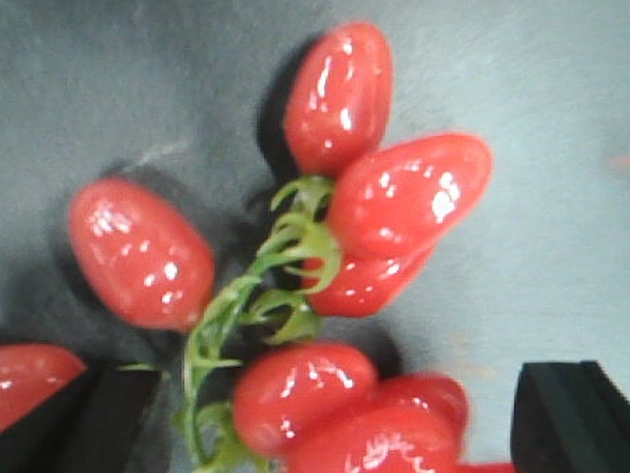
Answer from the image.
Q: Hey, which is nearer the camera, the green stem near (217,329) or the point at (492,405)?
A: The green stem near (217,329).
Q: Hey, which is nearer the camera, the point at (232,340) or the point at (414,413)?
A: The point at (414,413).
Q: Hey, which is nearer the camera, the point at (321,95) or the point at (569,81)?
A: The point at (321,95).
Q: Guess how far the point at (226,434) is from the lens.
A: I'd estimate 0.127m.
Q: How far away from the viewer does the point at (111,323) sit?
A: 0.138m, roughly.
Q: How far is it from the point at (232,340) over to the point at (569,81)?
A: Somewhere around 0.092m.
